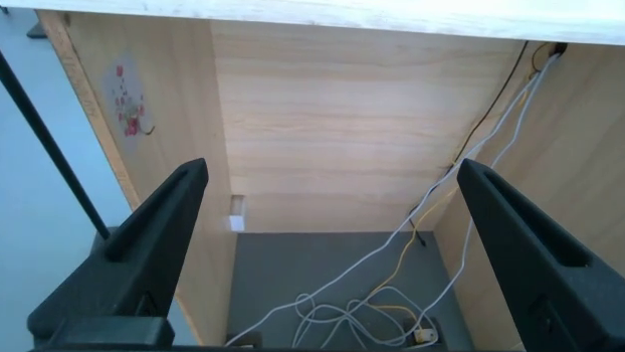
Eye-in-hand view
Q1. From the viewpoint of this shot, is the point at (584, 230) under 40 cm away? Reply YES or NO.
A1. NO.

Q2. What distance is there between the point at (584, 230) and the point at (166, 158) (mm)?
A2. Around 786 mm.

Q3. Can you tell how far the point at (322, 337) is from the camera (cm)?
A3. Around 98.6 cm.

